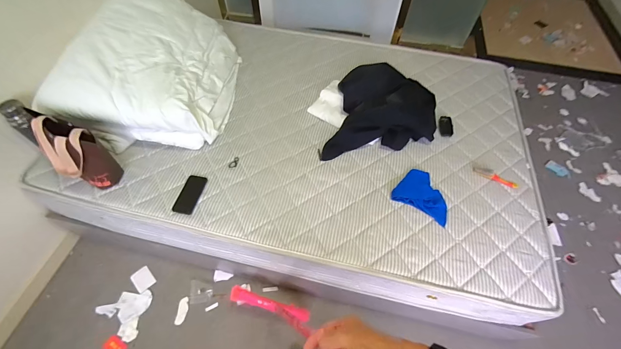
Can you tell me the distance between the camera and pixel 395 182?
3.694 ft

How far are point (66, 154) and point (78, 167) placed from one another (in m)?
0.056

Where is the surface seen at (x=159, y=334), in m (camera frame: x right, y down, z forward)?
(-0.636, 0.675, 1.193)

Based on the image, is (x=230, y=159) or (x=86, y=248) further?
(x=86, y=248)

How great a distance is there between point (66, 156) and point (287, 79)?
3.203ft

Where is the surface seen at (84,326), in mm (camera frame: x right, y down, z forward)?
(-930, 626, 1165)

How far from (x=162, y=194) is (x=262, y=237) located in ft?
1.384

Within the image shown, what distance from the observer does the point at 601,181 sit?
1644mm

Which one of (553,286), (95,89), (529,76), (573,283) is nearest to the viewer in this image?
(553,286)

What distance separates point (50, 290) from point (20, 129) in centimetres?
71.8

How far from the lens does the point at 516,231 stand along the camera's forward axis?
1011 millimetres

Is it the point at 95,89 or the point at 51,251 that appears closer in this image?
the point at 95,89

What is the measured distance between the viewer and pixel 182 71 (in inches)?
46.72

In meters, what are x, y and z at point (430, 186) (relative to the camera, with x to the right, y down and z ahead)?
(0.473, 0.047, 1.111)

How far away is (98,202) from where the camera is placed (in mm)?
1052

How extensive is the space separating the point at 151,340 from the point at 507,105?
1.949m

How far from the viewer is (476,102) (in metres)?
1.400

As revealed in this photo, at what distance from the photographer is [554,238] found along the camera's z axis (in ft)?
4.723

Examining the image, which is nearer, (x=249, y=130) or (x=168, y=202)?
(x=168, y=202)

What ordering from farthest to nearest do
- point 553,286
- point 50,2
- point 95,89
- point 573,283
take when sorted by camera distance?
point 573,283 → point 50,2 → point 95,89 → point 553,286

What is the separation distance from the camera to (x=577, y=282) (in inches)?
52.02

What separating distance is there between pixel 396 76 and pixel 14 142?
5.010 ft

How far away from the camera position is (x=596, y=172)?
1.680m
